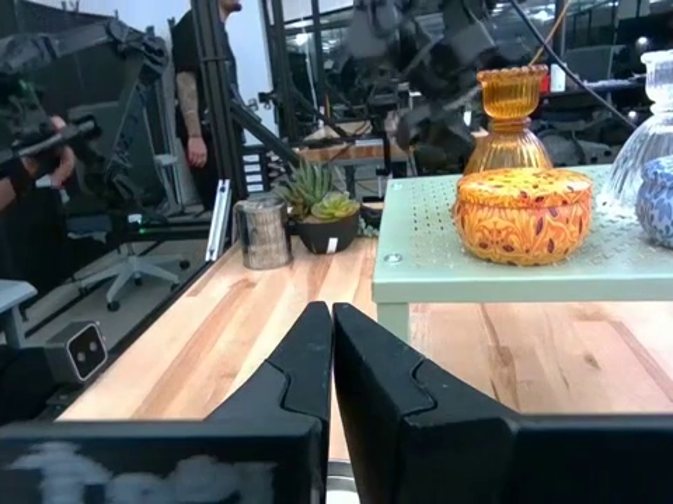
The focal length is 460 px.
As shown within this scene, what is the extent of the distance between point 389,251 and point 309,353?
18.7 centimetres

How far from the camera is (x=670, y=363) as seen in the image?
380mm

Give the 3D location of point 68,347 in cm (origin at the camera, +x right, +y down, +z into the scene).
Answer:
(-24.2, 8.6, 38.7)

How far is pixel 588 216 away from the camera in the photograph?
0.703ft

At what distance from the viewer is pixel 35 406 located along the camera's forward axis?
390mm

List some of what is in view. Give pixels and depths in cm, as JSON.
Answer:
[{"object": "amber holder", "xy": [509, 119], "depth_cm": 29.0}, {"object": "orange holder", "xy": [523, 214], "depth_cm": 21.0}, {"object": "pale green board", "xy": [522, 284], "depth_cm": 21.3}]

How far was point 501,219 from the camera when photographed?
0.216m

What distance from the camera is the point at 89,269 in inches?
107.23

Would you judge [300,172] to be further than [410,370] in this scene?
Yes

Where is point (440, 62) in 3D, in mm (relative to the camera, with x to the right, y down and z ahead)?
(116, -213, 518)

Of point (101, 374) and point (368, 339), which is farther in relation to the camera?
point (101, 374)

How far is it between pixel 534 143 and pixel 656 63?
7.2 centimetres

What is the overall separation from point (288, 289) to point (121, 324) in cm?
181.2

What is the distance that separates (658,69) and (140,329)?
20.19 inches

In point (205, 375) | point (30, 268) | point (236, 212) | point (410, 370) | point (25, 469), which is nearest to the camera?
point (25, 469)

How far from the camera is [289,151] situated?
2.404 feet

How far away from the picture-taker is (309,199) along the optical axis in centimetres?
67.6

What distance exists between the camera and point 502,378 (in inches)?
15.00
